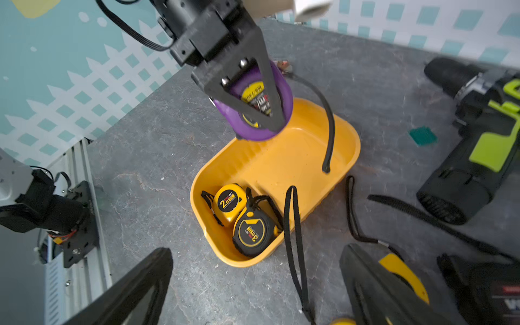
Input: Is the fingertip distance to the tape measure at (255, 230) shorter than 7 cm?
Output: no
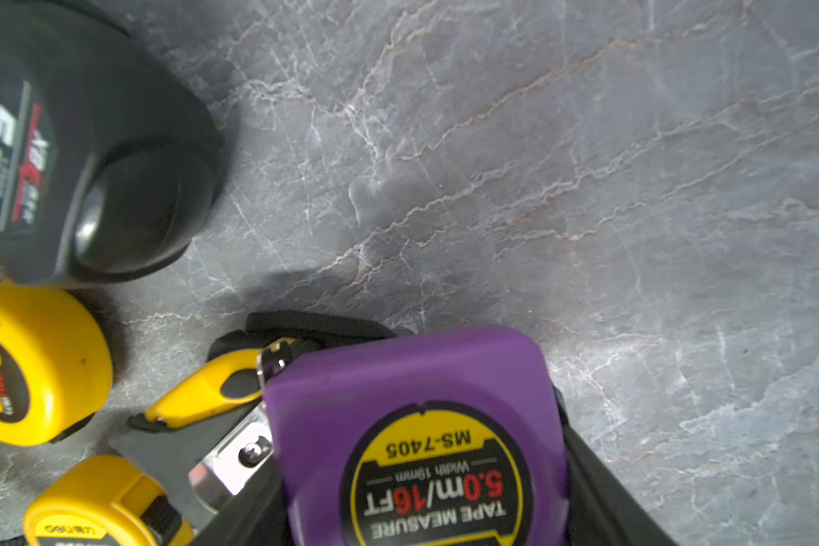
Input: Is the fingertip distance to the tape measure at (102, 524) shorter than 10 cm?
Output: no
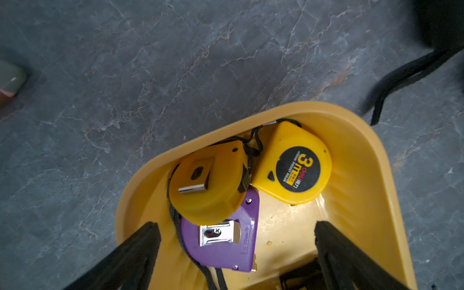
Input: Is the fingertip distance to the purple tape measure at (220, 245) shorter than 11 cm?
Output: yes
